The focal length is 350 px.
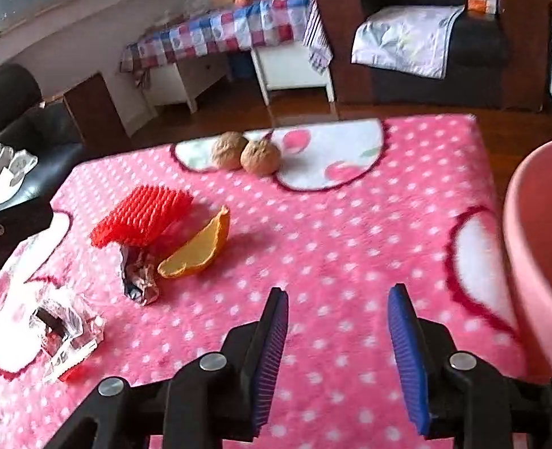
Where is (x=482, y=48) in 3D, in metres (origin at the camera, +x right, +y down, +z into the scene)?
(0.730, -0.643, 0.992)

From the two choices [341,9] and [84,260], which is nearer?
[84,260]

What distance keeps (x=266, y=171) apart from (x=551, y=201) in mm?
241

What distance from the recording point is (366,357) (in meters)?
0.169

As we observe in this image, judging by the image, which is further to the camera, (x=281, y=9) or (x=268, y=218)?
(x=281, y=9)

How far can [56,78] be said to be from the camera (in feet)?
4.885

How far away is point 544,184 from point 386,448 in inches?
7.92

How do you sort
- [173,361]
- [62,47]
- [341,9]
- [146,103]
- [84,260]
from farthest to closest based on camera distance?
[146,103] → [62,47] → [341,9] → [84,260] → [173,361]

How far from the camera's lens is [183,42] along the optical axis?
164.0 centimetres

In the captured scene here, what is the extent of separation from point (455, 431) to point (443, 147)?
256 millimetres

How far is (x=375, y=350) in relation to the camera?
0.170m

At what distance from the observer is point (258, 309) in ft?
0.704

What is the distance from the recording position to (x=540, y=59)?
0.908 m

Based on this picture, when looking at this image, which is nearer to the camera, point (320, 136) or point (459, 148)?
point (459, 148)

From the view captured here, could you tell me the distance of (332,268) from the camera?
8.70 inches

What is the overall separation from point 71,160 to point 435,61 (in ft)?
4.421

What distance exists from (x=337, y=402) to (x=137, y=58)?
2.177 metres

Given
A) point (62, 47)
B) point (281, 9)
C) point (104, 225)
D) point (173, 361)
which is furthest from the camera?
point (62, 47)

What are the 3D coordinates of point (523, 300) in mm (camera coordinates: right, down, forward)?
(124, 41, 143)

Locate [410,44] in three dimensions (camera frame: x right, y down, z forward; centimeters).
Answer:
(47.9, -67.2, 110.6)

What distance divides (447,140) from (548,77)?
1232mm

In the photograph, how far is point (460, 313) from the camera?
16.1 centimetres

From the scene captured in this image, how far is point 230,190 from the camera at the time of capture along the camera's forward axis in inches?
12.54
